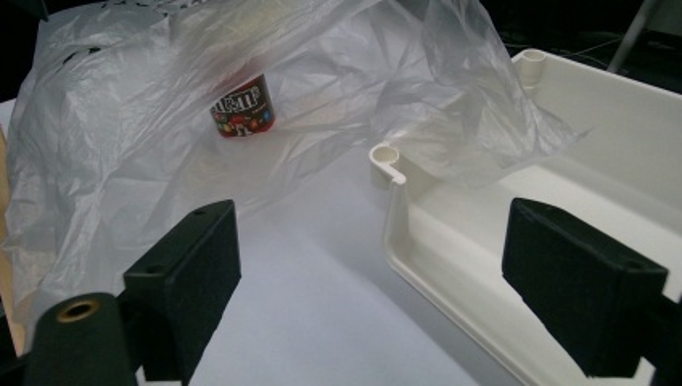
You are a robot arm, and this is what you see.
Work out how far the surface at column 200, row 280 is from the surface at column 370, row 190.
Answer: ~9.7 inches
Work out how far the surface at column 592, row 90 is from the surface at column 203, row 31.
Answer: ~11.3 inches
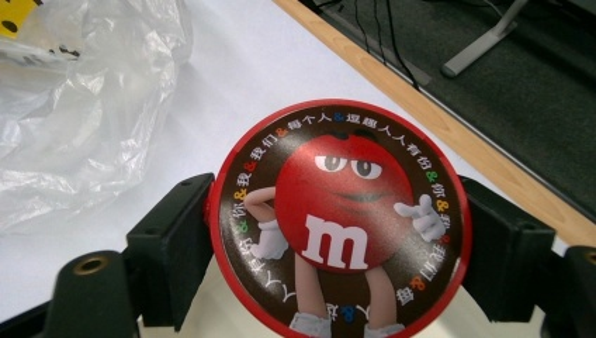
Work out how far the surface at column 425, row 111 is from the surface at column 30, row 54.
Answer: ~15.4 inches
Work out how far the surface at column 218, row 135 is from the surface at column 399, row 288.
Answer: ~10.2 inches
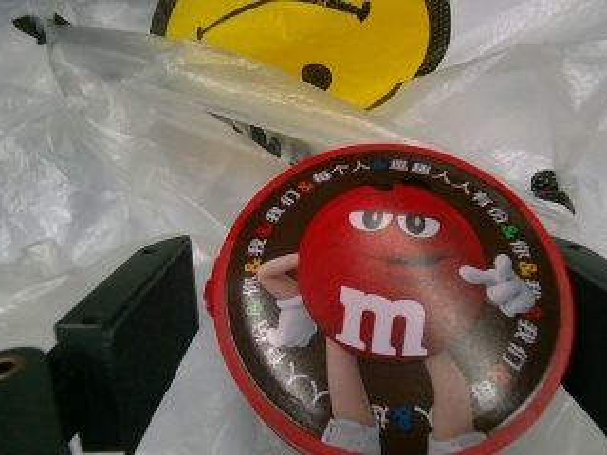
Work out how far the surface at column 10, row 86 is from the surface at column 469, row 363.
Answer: ~7.4 inches
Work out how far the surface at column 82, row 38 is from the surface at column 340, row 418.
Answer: ~5.4 inches
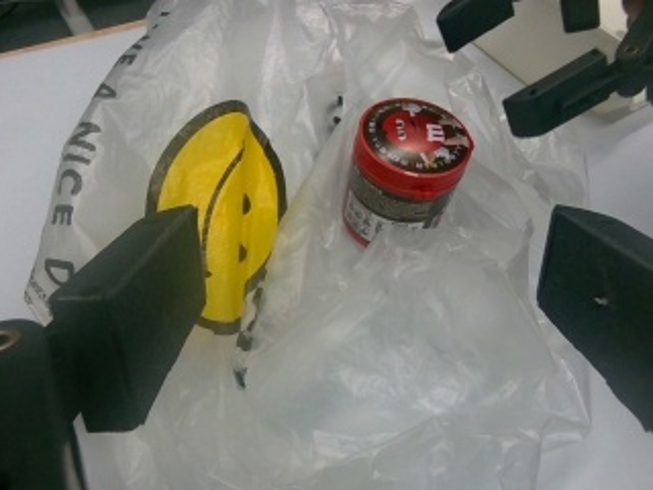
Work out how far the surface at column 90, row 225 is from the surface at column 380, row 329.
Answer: ~5.7 inches
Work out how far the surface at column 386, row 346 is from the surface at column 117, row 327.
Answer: ~7.1 inches
